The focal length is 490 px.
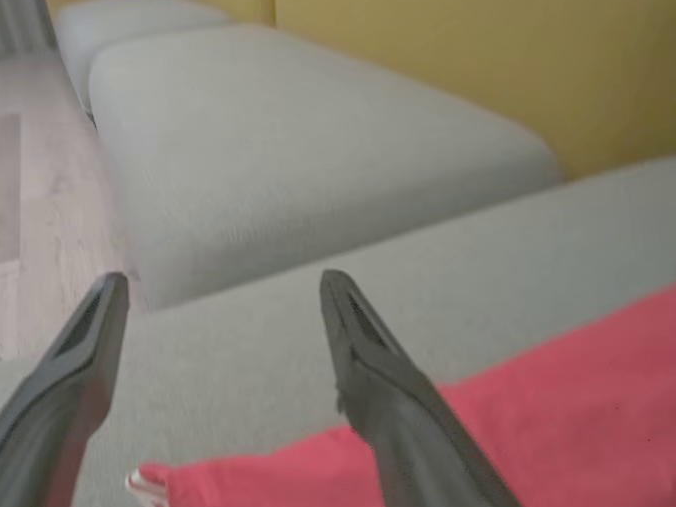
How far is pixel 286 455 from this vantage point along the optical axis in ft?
0.771

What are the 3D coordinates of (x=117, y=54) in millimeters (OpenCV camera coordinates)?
(-549, -509, 1140)

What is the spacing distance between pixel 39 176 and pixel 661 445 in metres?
1.538

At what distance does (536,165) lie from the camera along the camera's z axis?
0.716 meters

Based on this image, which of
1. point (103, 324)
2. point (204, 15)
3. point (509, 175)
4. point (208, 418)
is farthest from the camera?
point (204, 15)

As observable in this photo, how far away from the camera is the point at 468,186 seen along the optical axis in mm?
655

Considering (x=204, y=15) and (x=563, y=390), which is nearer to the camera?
(x=563, y=390)

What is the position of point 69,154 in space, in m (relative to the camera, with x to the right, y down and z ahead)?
(-0.884, -0.334, 1.476)

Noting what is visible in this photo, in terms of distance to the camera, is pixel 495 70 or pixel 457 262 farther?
pixel 495 70

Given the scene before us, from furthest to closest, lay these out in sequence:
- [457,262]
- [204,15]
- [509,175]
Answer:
[204,15] > [509,175] > [457,262]

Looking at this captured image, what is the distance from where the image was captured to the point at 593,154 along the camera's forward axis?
30.75 inches

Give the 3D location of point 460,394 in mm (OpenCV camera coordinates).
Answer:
(65, 77, 289)

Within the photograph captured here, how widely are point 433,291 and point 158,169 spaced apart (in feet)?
1.381

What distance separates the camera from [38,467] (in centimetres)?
5.7

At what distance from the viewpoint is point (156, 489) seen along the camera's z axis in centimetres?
21.4

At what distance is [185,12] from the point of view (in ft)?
5.303

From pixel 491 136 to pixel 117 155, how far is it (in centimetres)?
59.9

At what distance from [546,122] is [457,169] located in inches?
9.69

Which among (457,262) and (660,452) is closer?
(660,452)

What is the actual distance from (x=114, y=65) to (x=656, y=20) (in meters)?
1.008

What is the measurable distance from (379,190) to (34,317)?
0.706m

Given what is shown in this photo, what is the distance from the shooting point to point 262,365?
1.041ft

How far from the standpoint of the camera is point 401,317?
1.187 ft
